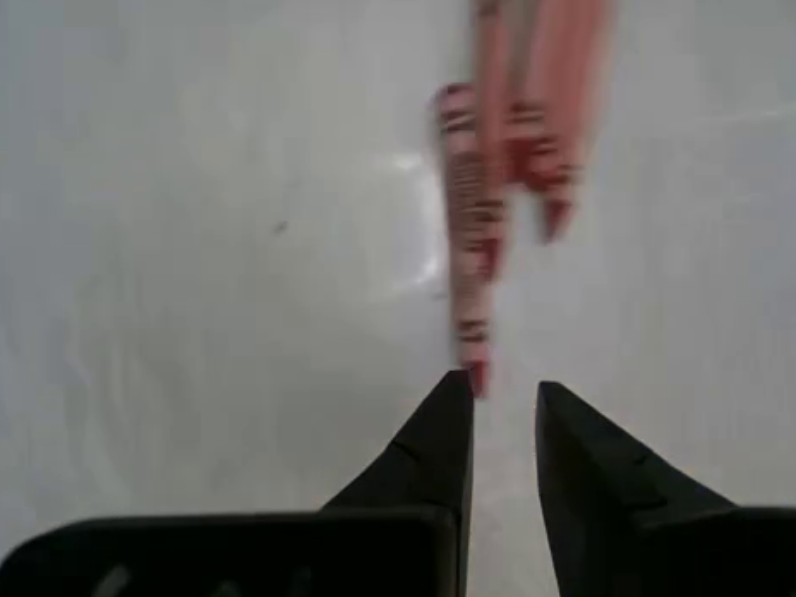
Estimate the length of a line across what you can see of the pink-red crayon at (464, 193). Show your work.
Physical span ≈ 9.1 cm
Edge pixels: (456, 84), (481, 395)
Apparent span = √((481 − 456)² + (395 − 84)²) = 312 px
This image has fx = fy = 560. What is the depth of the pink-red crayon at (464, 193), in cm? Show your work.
Depth = focal length × physical span / apparent span = 560 × 9.1 / 312 = 16.3 cm
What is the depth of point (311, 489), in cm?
13.6
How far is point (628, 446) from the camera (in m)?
0.076
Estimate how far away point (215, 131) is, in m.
0.136
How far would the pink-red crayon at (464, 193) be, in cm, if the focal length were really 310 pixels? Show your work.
Depth = focal length × physical span / apparent span = 310 × 9.1 / 312 = 9.0 cm
